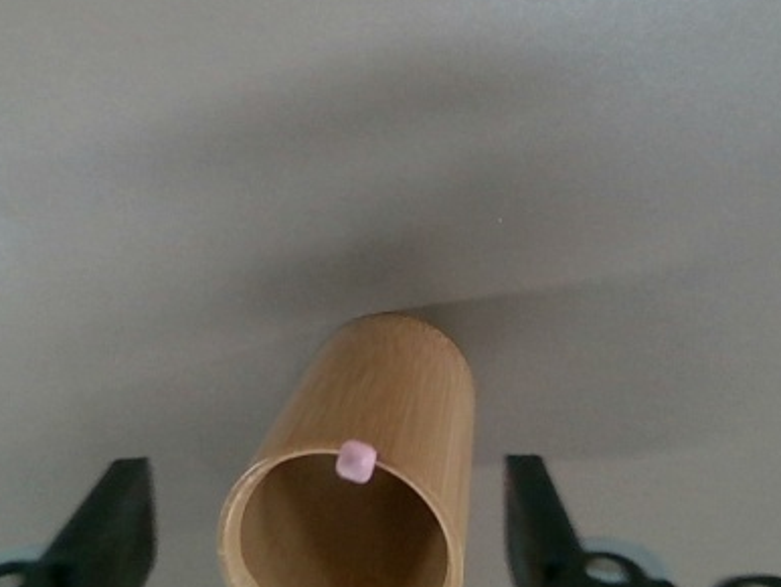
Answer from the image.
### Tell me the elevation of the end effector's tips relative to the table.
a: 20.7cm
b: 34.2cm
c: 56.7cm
a

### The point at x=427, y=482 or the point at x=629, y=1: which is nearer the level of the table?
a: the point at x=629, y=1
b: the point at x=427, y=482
a

